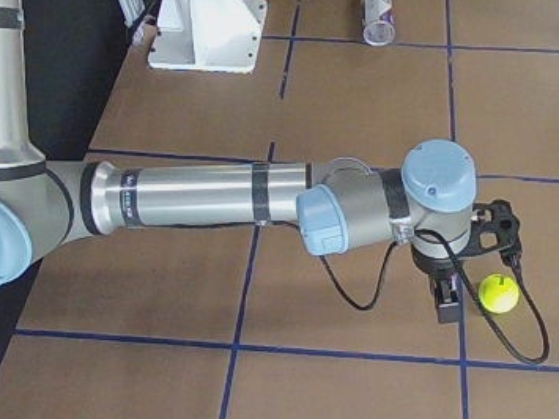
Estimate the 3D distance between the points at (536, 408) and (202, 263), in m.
0.647
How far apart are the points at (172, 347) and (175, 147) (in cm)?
45.2
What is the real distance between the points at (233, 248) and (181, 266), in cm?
10.3
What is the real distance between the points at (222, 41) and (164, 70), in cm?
15.7
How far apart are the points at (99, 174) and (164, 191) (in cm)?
8.3
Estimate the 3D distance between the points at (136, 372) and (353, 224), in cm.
60.1
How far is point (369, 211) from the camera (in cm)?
60.7
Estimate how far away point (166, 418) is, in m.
0.953
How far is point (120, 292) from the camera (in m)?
1.084
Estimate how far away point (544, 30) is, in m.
1.500
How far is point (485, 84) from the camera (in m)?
1.393
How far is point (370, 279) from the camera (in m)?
1.093
